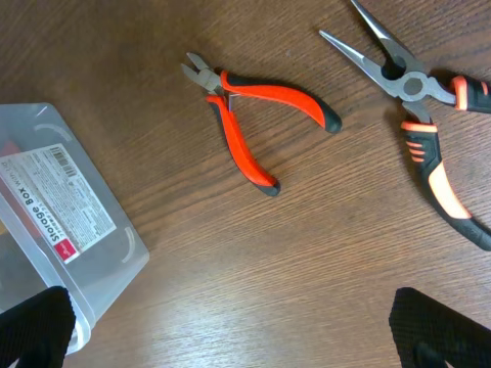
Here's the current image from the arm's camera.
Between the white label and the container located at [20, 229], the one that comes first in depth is the container.
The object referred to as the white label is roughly 0.082 metres long.
